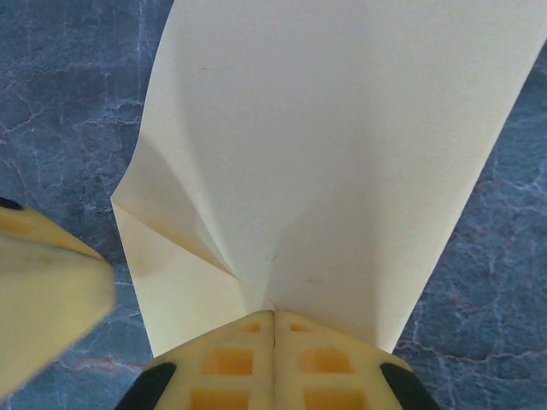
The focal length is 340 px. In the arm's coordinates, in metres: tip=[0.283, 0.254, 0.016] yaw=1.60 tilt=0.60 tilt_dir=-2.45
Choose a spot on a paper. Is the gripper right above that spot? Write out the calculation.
Paper: pixel (318, 137)
Spot straight below the gripper: (279, 326)
Gap right in the image ≈ 0.012 m
Gap up in the image ≈ 0.053 m
Image right, in the arm's axes = (cos(yaw), sin(yaw)) = (cos(1.60), sin(1.60)) = (-0.029, 1.000)
Image up, in the arm's axes = (-sin(yaw), cos(yaw)) = (-1.000, -0.029)
Move = gap right × image right + gap up × image up = 0.012 × (-0.029, 1.000) + 0.053 × (-1.000, -0.029) = (-0.053, 0.010) m
Target = tip + move = (0.283, 0.254) + (-0.053, 0.010) = (0.230, 0.264) m
Distance to move = √((-0.053)² + 0.010²) = 0.054 m
Lined up (within 0.02 m)? 0.054 ≥ 0.02, so no
